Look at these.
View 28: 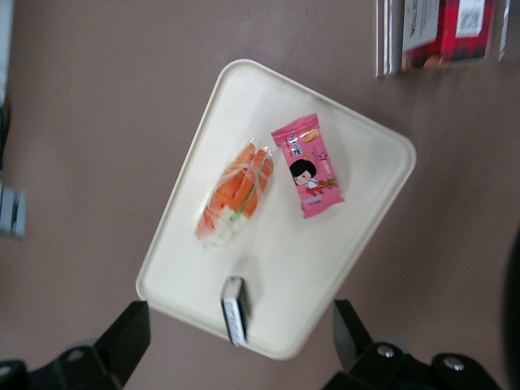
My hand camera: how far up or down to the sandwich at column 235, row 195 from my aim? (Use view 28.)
Up by 3.2cm
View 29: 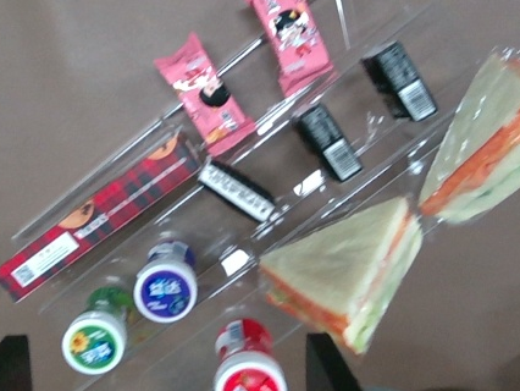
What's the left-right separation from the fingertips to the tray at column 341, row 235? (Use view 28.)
Right by 11.6cm
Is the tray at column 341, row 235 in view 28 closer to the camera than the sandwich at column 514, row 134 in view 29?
No
